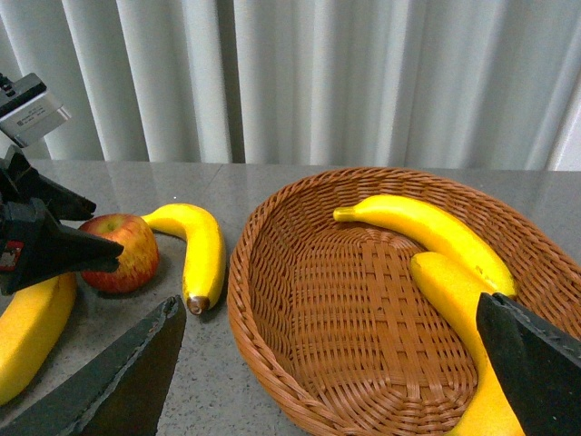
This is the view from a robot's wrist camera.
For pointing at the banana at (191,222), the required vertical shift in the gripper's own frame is down.
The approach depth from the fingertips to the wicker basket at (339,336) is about 0.122 m.
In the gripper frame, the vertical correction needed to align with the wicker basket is 0.147 m down.
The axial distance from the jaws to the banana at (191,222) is 0.255 m.
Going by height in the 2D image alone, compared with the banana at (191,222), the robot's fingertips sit lower.
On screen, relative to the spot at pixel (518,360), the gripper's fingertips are higher.
